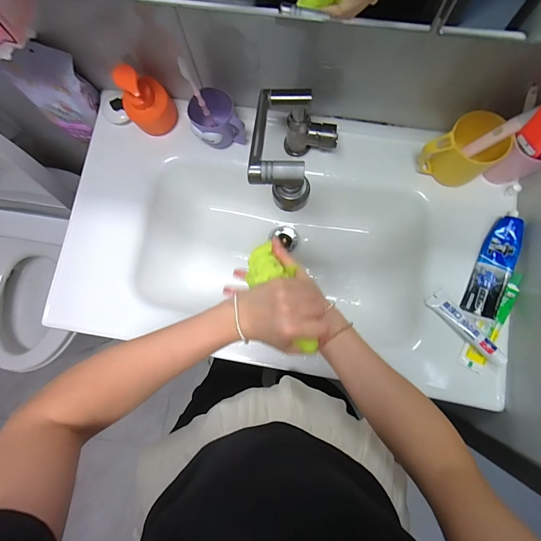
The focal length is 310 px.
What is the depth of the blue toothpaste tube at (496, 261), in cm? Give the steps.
Edge pixels: (512, 216), (476, 315)
Physical span ~ 18.4 cm
Apparent span = sqrt((512 - 476)**2 + (315 - 216)**2) = 105 px
Depth = focal length * physical span / apparent span = 310 * 18.4 / 105 = 54.3 cm
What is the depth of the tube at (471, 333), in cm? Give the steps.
Edge pixels: (431, 295), (506, 363)
Physical span ~ 17.2 cm
Apparent span = sqrt((506 - 431)**2 + (363 - 295)**2) = 101 px
Depth = focal length * physical span / apparent span = 310 * 17.2 / 101 = 52.8 cm
